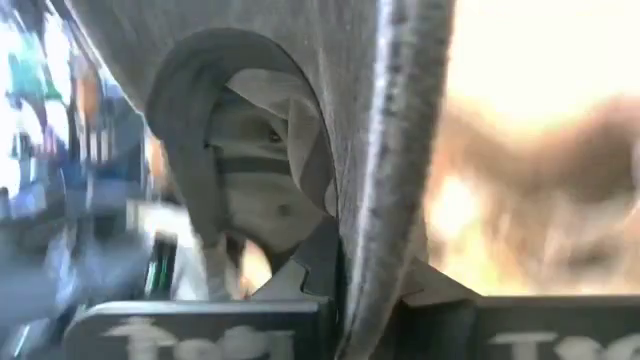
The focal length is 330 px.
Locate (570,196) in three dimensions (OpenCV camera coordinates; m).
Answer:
(0.172, 0.011, 0.220)

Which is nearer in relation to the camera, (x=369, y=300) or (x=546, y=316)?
(x=546, y=316)

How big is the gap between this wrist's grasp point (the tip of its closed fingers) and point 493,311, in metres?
0.074

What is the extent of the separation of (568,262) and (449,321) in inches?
9.32

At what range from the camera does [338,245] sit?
3.23 inches

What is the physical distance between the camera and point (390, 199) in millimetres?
53

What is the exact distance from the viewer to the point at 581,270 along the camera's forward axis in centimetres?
21.6

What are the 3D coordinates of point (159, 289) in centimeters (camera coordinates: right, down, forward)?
(-37.4, 25.4, 75.6)

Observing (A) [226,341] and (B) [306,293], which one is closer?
(A) [226,341]

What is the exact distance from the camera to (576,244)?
218 mm

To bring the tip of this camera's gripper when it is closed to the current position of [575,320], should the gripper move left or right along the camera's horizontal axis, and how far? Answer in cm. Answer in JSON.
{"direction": "right", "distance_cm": 1.7}

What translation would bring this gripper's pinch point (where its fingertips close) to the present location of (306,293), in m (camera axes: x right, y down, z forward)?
(-0.013, 0.002, -0.050)

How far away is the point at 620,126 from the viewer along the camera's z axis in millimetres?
200

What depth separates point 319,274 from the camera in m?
0.066

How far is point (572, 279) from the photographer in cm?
22.0

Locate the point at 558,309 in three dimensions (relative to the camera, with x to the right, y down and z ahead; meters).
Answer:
(0.026, 0.014, 0.034)

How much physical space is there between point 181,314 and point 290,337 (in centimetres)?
1.2

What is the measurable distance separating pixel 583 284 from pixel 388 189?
0.242 m

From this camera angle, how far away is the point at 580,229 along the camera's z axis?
0.217 m

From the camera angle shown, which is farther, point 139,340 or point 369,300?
point 369,300

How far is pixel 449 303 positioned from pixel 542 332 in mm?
18

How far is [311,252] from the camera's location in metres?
0.077

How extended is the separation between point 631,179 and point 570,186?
0.099ft
